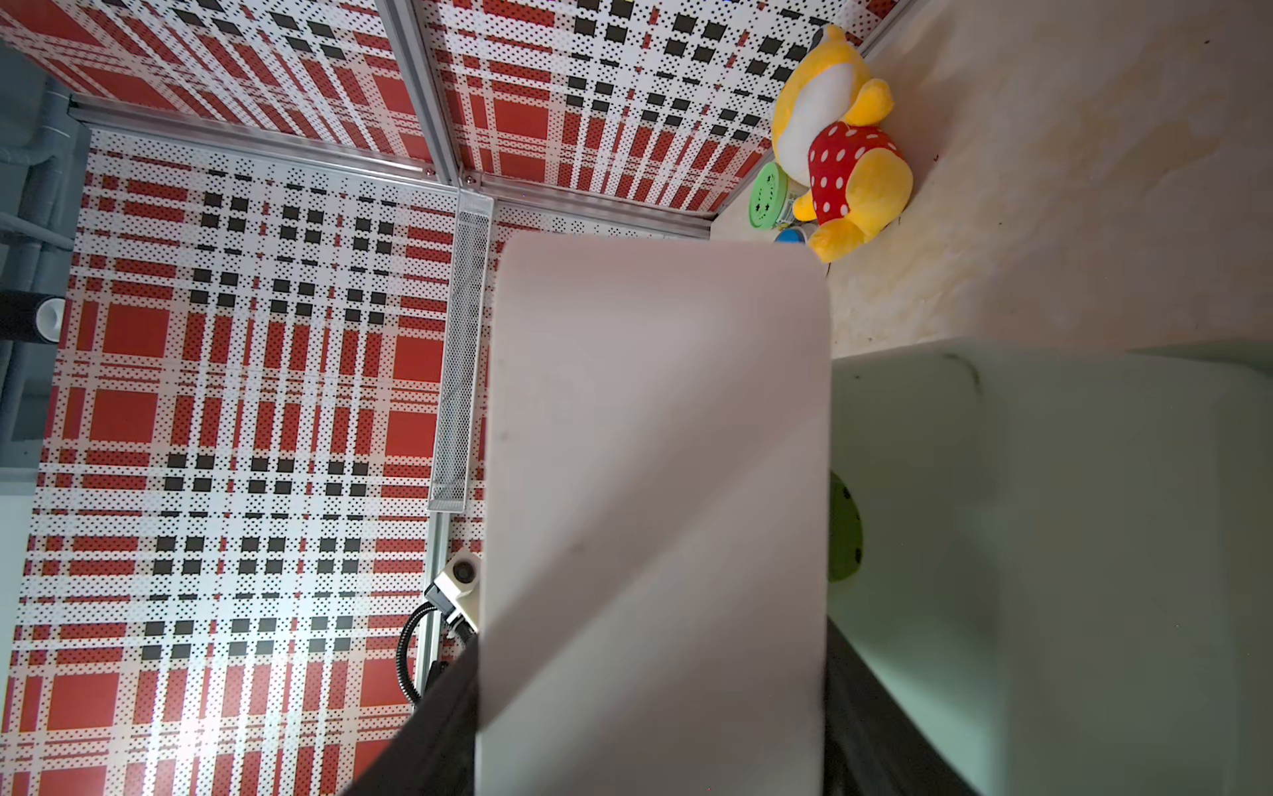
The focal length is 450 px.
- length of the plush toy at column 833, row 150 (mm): 164
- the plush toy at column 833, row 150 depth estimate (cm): 37
